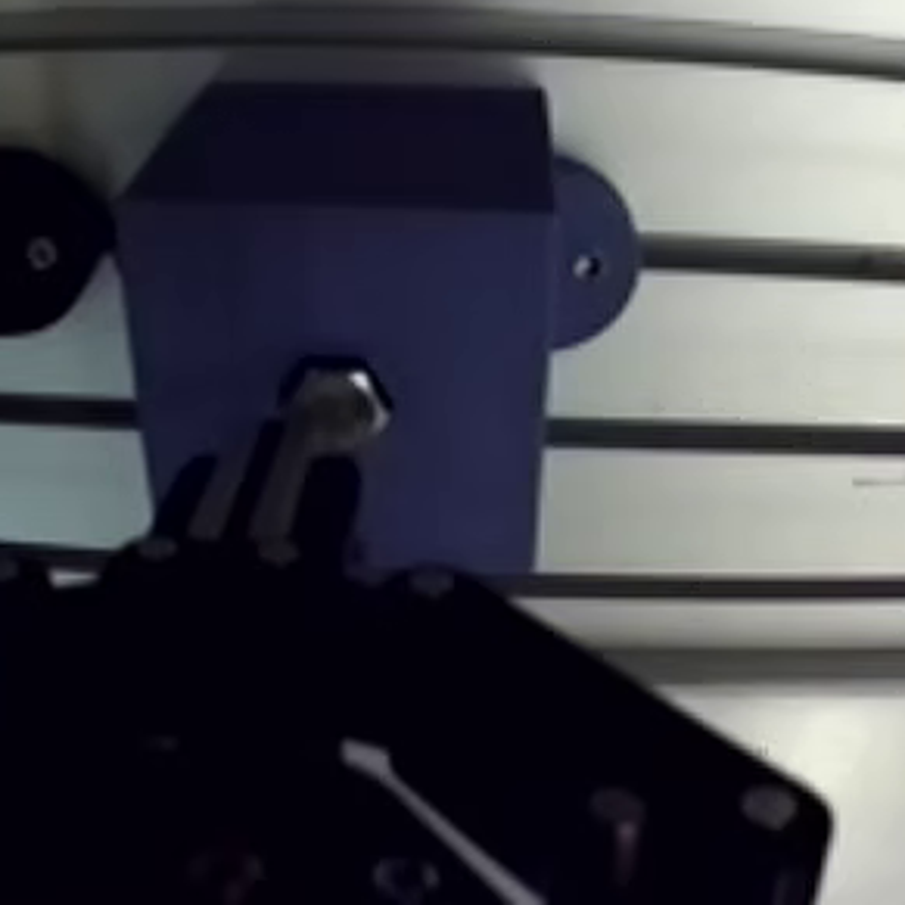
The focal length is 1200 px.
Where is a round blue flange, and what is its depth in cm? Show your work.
Position in the image: (595, 225)
Edges: (597, 175), (597, 331)
Span in pixels = 331 - 175 = 156 px
Actual span ≈ 3.5 cm
Depth = focal length · actual span / span in pixels = 1200 · 3.5 / 156 = 26.9 cm
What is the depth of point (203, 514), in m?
0.150
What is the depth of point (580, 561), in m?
0.316
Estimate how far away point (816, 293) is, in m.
0.277
